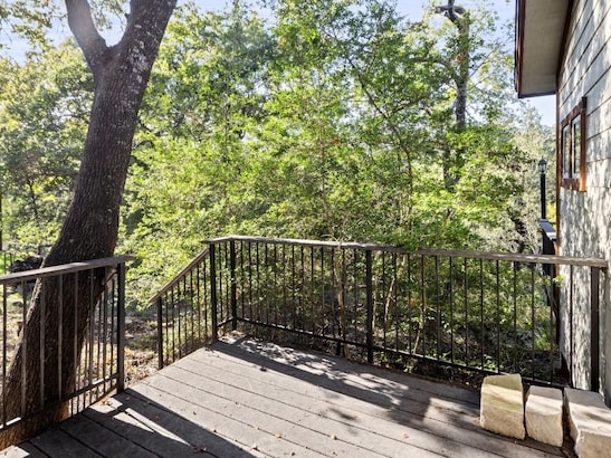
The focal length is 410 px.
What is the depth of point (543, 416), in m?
2.336
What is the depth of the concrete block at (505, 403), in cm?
244.7
